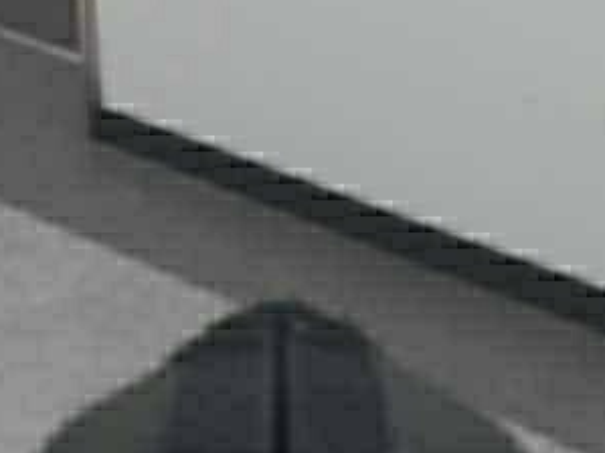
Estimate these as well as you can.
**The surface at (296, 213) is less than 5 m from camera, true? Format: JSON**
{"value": true}

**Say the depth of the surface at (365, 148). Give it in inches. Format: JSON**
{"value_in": 86.7}

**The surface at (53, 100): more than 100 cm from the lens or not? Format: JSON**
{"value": true}

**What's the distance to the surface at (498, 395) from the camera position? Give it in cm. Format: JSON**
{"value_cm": 190.9}

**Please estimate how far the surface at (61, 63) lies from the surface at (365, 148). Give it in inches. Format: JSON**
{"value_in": 35.2}

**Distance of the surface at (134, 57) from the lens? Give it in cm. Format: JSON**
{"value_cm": 242.2}

